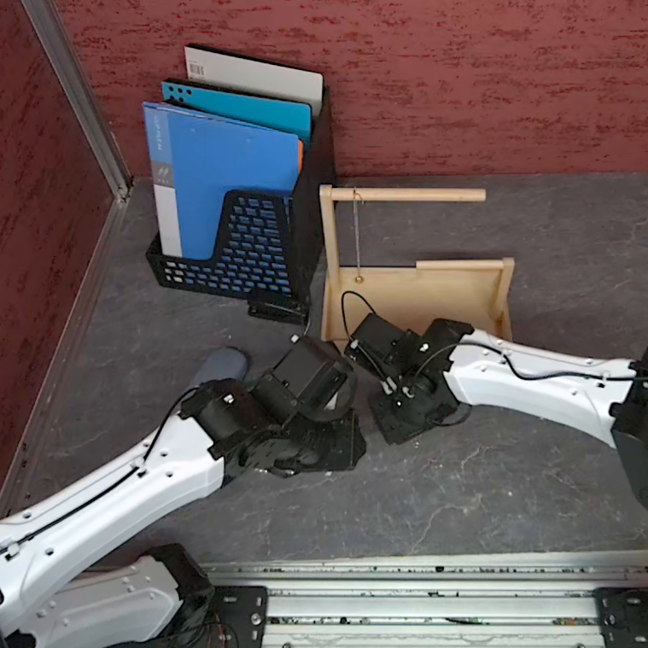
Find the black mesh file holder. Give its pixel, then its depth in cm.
(272, 252), 94.2 cm
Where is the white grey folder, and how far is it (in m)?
(230, 72), 0.998 m
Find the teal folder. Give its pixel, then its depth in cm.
(249, 109), 91.9 cm
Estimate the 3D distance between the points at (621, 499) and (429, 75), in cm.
72.5
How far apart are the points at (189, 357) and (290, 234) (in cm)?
27.8
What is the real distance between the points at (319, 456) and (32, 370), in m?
0.578
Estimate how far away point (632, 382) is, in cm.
51.0
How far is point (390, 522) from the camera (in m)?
0.834
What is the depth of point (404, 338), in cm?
70.8
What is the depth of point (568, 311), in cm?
104.9
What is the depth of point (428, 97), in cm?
110.8
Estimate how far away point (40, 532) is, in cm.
43.9
